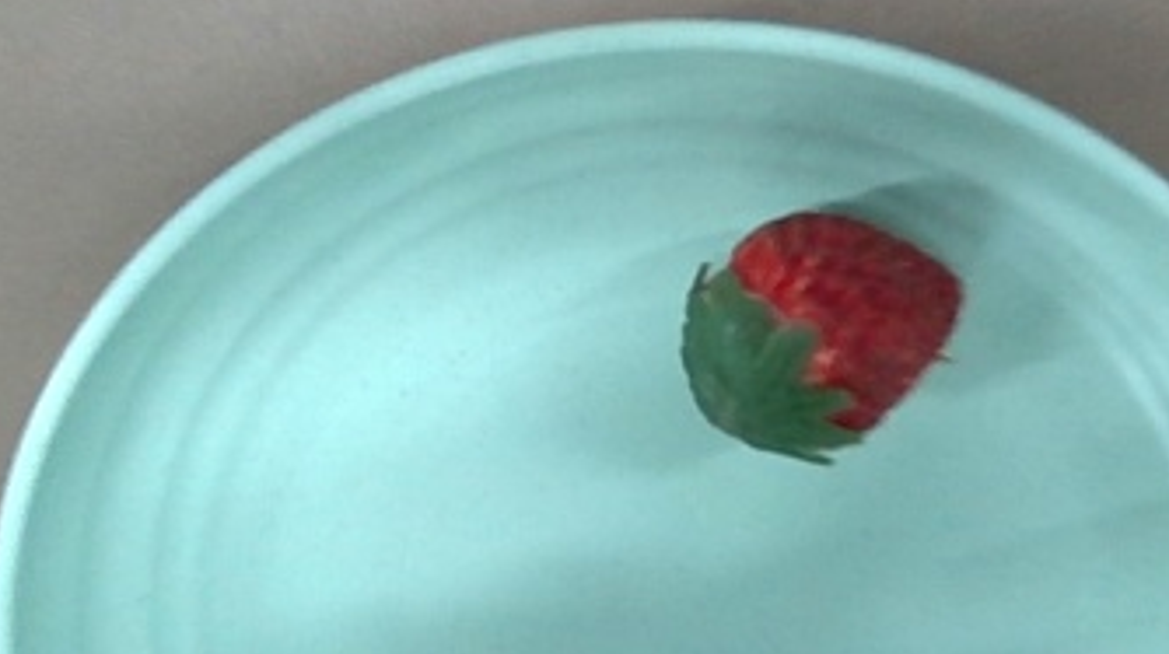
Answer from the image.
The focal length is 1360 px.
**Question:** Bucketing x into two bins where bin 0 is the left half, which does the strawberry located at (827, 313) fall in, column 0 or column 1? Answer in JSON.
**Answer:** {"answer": "column 1"}

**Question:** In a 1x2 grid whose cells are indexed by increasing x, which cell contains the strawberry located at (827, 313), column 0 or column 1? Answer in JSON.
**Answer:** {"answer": "column 1"}

